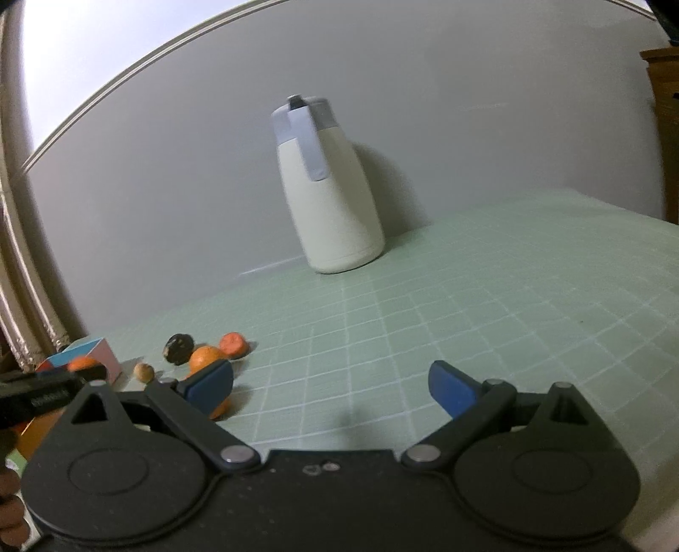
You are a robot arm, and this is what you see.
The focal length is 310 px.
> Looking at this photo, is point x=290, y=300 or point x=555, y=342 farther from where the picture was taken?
Point x=290, y=300.
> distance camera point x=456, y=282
Approx. 33.2 cm.
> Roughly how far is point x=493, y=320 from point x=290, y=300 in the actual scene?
Approx. 27.8 cm.
